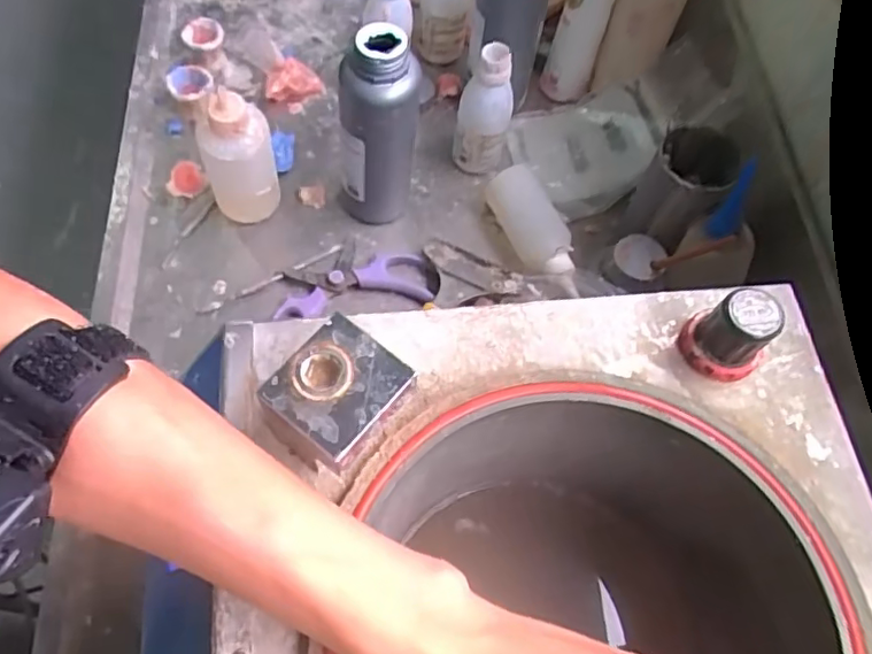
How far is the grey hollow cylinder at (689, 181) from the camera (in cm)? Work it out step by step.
Edge pixels: (716, 130), (653, 238)
Real span ≈ 10.7 cm
Apparent span = √((716 - 653)² + (238 - 130)²) = 125 px
Focal length ≈ 660 px
Depth = focal length · real span / apparent span = 660 · 10.7 / 125 = 56.5 cm
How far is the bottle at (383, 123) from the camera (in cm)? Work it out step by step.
Edge pixels: (378, 22), (378, 224)
Real span ≈ 17.9 cm
Apparent span = 224 - 22 = 202 px
Depth = focal length · real span / apparent span = 660 · 17.9 / 202 = 58.5 cm
